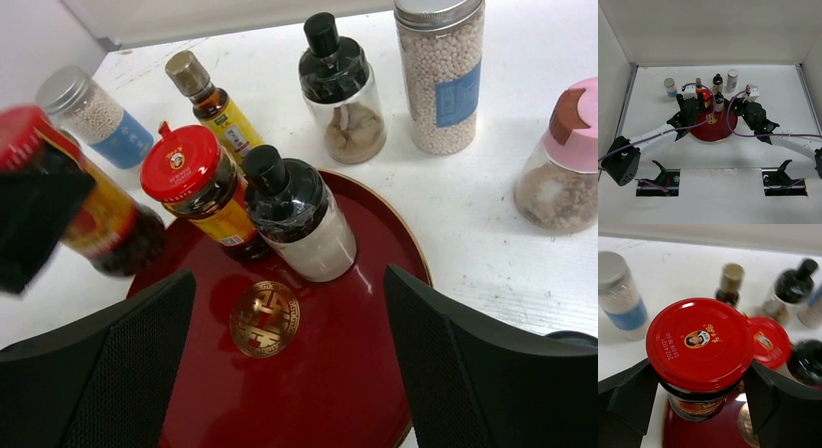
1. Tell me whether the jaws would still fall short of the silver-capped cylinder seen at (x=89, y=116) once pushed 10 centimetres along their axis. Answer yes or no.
Yes.
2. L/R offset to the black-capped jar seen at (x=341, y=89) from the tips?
Right 4.0 centimetres.
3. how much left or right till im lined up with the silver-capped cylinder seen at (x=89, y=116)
Left 21.4 centimetres.
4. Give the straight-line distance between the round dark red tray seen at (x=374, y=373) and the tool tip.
17.6 centimetres.
